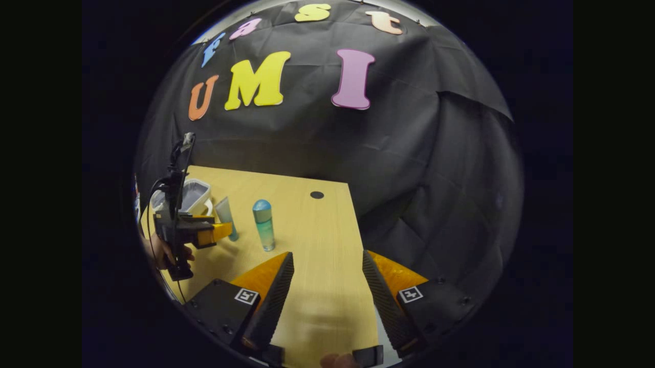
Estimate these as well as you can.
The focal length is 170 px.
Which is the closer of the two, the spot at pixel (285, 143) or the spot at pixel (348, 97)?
The spot at pixel (348, 97)
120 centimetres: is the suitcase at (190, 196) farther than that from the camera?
No
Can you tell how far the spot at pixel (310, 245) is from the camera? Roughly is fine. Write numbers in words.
Forty-five centimetres
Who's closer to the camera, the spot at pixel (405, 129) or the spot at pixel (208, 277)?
The spot at pixel (208, 277)
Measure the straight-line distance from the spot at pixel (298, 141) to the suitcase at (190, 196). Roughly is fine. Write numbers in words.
Fifty-four centimetres
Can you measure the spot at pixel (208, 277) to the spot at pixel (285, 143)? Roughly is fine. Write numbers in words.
Sixty-six centimetres
